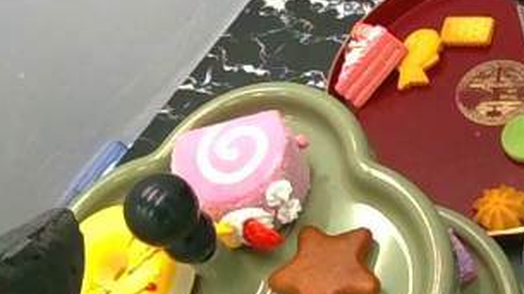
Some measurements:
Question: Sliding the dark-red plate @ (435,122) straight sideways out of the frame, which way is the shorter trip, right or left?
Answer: Right

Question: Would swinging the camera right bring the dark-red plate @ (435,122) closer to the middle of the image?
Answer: Yes

